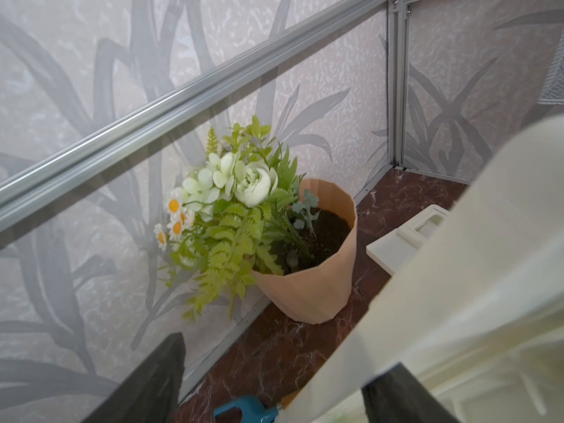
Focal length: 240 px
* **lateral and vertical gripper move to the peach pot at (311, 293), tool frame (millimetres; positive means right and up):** 59, -159
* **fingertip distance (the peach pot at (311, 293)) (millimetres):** 251
